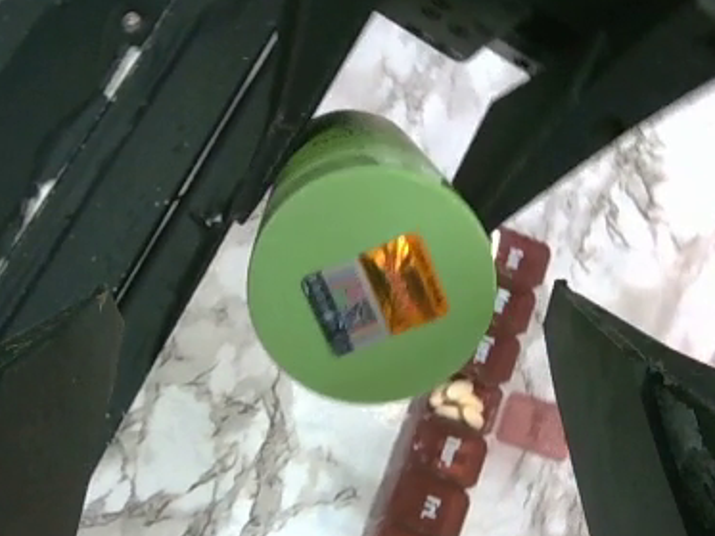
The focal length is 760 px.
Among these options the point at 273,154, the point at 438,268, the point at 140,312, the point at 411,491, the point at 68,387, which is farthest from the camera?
the point at 140,312

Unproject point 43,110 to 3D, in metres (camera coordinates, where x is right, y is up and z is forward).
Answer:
(-0.181, 0.091, 0.426)

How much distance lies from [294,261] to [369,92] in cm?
33.4

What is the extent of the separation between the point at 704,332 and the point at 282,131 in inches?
14.14

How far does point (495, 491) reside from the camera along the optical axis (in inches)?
16.49

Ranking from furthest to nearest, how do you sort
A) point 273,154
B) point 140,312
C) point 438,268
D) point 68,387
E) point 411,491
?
point 140,312 → point 411,491 → point 273,154 → point 438,268 → point 68,387

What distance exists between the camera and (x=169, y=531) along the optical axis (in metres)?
0.392

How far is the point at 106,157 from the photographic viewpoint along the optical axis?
16.82 inches

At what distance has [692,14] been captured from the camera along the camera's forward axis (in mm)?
146

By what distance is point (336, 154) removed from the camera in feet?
0.502

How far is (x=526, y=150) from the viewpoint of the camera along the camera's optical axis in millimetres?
188

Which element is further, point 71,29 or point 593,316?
point 71,29

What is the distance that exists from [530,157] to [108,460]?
29.7 centimetres

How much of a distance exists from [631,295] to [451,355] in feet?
1.105

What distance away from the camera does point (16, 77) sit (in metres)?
0.428

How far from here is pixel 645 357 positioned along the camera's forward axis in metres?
0.108

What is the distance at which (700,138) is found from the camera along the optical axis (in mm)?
486

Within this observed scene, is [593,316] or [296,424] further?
[296,424]

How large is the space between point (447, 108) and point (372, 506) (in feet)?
0.782

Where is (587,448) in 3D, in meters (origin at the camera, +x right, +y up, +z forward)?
(0.038, -0.030, 0.126)

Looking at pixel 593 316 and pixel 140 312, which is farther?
pixel 140 312

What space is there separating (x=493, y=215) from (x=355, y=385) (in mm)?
69

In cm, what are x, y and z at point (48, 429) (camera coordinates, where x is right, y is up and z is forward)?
(-4.8, -2.5, 11.9)
